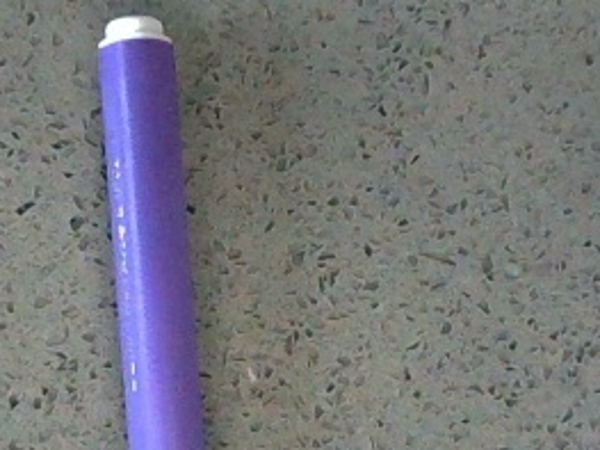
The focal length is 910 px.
Question: Tell me whether the spot at (582, 302) is closer to the camera than the spot at (135, 442).
Answer: no

Question: Check whether the distance from the camera to the spot at (500, 46) exceeds 32 centimetres.
Answer: no

Question: For this image, is the spot at (197, 202) less than 10 centimetres away from the camera?
Answer: no

Question: distance camera the spot at (534, 227)
(in centimetres)
Answer: 20.7 centimetres

